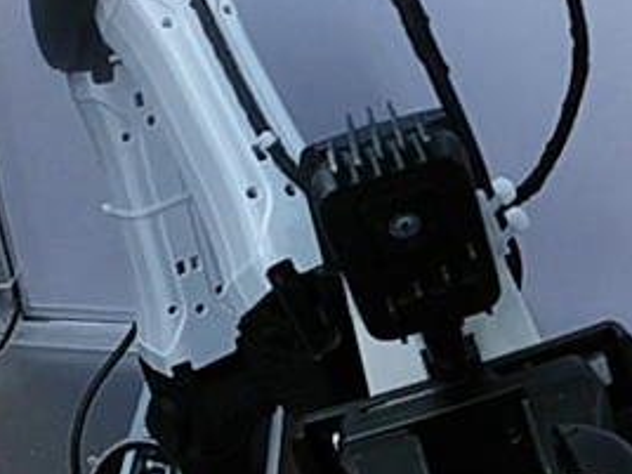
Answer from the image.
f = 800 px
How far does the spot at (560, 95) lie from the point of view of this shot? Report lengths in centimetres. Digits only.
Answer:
65.1
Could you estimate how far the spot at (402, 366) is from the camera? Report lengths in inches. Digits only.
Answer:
9.0
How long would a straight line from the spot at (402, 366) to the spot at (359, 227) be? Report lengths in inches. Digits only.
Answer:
2.6
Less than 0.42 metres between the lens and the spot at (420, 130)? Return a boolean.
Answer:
True
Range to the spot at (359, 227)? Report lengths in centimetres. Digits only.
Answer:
17.8
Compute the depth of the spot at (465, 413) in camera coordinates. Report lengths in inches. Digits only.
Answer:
7.9
